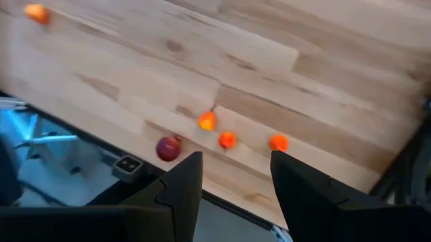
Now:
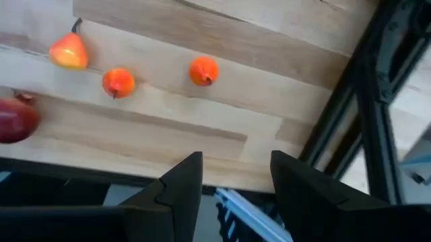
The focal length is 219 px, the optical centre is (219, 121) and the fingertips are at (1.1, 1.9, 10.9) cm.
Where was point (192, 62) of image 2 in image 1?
[271, 136]
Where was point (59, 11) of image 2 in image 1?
[207, 99]
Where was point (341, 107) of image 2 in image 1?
[386, 191]
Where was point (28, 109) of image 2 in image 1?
[177, 145]
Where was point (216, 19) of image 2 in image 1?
[292, 113]
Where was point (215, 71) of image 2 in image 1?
[286, 144]
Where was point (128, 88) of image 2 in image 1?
[232, 145]
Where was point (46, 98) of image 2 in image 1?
[186, 140]
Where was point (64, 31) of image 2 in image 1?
[206, 109]
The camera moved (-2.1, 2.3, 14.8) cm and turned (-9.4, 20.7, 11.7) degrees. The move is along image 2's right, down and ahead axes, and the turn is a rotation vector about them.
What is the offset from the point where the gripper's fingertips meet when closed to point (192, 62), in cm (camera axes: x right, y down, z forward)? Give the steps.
In image 1: (271, 136)
Lens distortion: small
Corrected for the turn = (271, 136) rotated by (9.4, -20.7, -11.7) degrees = (189, 97)
Parallax in y = 97 - 62 = 35 px
Pixels from centre = 97 - 121 = -24 px
Depth = (focal length · move down - pixels from centre · move ahead) / parallax = (219 · 2.3 - (-24) · 14.8) / 35 = (503.7 - (-355.2)) / 35 = 858.9 / 35 = 24.5 cm
Right of the camera = (x - centre x) · depth / focal length = (192 - 219) · 24.5 / 219 = -3.0 cm
Down from the camera = (y - centre y) · depth / focal length = (62 - 121) · 24.5 / 219 = -6.6 cm
From the fingertips = (right, down, depth) - fingertips = (-3.0, -6.6, 24.5) - (1.1, 1.9, 10.9) = (-4.1, -8.5, 13.6) cm
Between the fingers? no
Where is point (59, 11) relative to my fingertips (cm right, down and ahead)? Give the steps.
In image 1: (207, 99)
Lens distortion: small
Corrected for the turn = (207, 99) rotated by (9.4, -20.7, -11.7) degrees = (112, 70)
Parallax in y = 70 - 11 = 59 px
Pixels from centre = 70 - 121 = -51 px
Depth = (focal length · move down - pixels from centre · move ahead) / parallax = (219 · 2.3 - (-51) · 14.8) / 59 = (503.7 - (-754.8)) / 59 = 1258.5 / 59 = 21.3 cm
Right of the camera ≈ -15.8 cm
Down from the camera ≈ -10.8 cm
From the fingertips = (right, down, depth) - fingertips = (-15.8, -10.8, 21.3) - (1.1, 1.9, 10.9) = (-16.9, -12.7, 10.4) cm
Between the fingers? no
